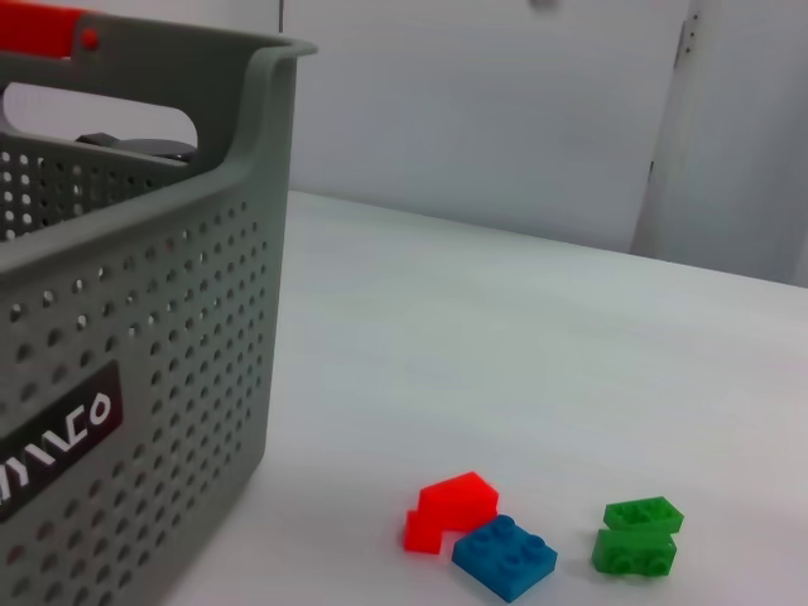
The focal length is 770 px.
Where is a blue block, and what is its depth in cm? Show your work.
Position in the image: (503, 556)
Edge pixels: (473, 532), (538, 580)
Apparent size = √((538 - 473)² + (580 - 532)²) = 81 px
Real size ≈ 3.2 cm
Distance from the camera = focal length × real size / apparent size = 770 × 3.2 / 81 = 30.4 cm
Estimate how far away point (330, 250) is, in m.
0.69
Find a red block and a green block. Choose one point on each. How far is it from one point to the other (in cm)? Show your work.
Red block: pixel (422, 535), depth ≈ 32.5 cm
Green block: pixel (647, 554), depth ≈ 32.4 cm
Offset across the image ≈ 9.4 cm
Depth offset = 32.5 - 32.4 = 0.1 cm
Distance = √(offset across the image² + depth offset²) = √(9.4² + 0.1²) = 9.4 cm
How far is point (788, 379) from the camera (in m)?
0.53
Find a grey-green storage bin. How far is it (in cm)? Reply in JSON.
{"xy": [142, 261], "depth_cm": 21.7}
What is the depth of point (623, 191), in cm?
80.3
